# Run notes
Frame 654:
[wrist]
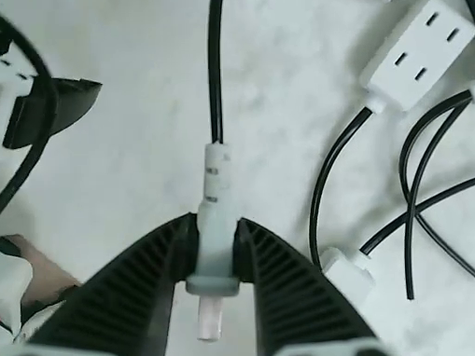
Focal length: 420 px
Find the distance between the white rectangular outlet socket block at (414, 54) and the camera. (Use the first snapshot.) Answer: 19.4 cm.
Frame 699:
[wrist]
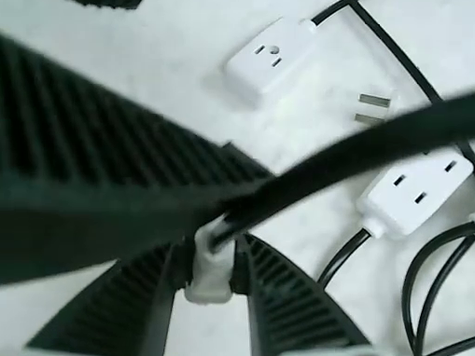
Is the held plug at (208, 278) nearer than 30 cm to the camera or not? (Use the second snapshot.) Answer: Yes.
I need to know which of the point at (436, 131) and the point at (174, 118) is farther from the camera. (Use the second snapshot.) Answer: The point at (174, 118).
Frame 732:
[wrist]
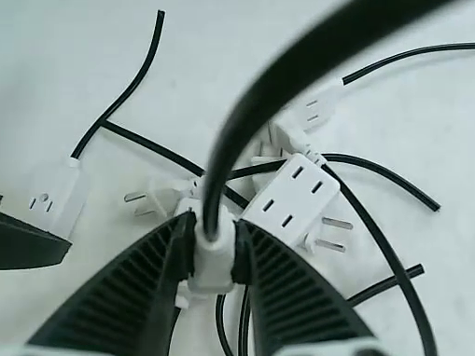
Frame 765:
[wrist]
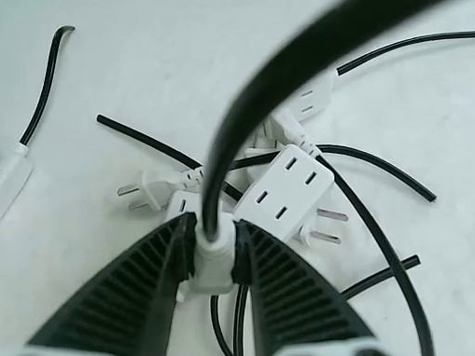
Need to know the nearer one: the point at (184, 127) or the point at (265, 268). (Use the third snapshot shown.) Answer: The point at (265, 268).
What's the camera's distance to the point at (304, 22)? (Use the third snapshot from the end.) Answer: 23.5 cm.
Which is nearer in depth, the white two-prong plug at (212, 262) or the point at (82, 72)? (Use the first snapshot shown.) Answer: The white two-prong plug at (212, 262).
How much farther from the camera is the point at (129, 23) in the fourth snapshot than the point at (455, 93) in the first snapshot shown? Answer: 10.8 cm.
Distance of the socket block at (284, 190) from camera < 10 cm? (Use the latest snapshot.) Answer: No.
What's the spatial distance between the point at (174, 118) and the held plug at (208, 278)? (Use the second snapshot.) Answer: 12.8 cm.
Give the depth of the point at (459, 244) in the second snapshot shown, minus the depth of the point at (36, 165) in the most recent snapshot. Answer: -8.6 cm.
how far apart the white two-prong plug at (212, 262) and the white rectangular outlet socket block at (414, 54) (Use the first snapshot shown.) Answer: 13.9 cm.
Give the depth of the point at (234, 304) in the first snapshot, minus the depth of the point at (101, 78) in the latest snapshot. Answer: -5.6 cm.
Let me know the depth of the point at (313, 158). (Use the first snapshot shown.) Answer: 22.8 cm.
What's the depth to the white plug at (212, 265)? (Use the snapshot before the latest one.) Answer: 12.3 cm.
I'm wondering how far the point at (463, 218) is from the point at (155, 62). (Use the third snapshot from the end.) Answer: 18.2 cm.
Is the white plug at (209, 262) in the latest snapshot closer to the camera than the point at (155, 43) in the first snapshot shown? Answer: Yes.
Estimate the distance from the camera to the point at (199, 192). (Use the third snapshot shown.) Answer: 23.7 cm.
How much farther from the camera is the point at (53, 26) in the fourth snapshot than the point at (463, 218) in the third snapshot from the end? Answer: 13.3 cm.
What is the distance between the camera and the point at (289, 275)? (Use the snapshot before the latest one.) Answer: 10.4 cm.
